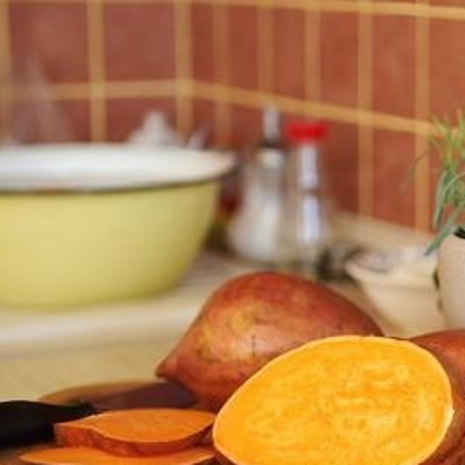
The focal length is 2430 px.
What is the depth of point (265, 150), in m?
1.970
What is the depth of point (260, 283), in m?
1.455
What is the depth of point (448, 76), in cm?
185.9
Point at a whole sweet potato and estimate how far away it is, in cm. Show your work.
Position in the image: (257, 330)
Endpoints: (157, 372), (343, 297)
Span in pixels = √((343 − 157)² + (372 − 297)²) = 201 px
Physical span ≈ 11.9 cm
Distance from the camera = focal length × physical span / span in pixels = 2430 × 11.9 / 201 = 143.9 cm
